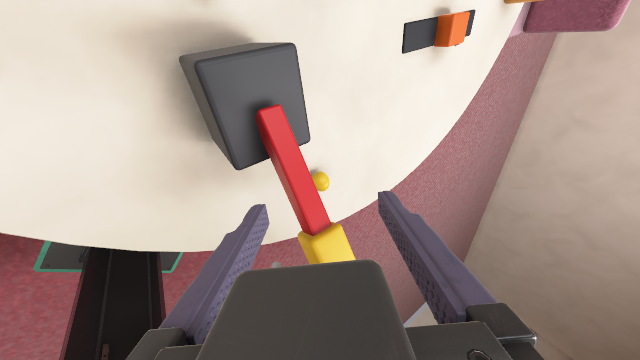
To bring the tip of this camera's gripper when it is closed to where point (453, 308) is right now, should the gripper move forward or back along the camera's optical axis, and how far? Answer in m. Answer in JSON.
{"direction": "back", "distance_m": 0.097}

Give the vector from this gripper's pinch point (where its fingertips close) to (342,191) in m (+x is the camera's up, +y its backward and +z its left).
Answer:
(-0.009, -0.414, -0.056)

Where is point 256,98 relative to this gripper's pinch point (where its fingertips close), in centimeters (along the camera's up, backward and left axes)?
(10.8, -7.8, 7.0)

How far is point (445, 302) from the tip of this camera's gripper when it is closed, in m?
0.102

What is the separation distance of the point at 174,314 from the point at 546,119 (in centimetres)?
459.7

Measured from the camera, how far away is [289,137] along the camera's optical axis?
249 millimetres

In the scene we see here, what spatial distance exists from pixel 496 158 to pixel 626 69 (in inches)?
58.91

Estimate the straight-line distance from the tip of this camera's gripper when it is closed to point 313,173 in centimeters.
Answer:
33.3

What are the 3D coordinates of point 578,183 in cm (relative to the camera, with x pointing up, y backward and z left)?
(-4.9, -321.2, -364.1)

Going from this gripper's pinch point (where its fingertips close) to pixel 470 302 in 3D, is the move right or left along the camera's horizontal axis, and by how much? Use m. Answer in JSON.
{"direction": "right", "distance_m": 0.045}

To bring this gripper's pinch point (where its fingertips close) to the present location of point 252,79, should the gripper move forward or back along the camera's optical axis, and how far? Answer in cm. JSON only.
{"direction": "forward", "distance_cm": 6.8}

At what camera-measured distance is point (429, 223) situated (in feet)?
10.217

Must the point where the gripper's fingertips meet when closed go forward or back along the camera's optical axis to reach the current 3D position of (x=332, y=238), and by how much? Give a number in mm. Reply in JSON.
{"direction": "forward", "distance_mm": 91}

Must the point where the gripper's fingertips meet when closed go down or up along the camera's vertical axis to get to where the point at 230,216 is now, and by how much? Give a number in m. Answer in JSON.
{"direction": "down", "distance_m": 0.048}

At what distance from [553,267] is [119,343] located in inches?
225.78

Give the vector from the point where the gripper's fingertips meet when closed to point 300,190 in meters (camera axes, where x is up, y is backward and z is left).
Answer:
(0.009, -0.085, 0.023)

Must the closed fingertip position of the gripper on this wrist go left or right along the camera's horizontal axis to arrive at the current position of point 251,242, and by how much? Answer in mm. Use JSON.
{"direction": "left", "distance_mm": 40}

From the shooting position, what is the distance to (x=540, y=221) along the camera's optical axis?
3798 mm

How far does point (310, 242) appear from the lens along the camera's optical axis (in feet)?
0.827

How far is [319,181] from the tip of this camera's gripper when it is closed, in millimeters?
306
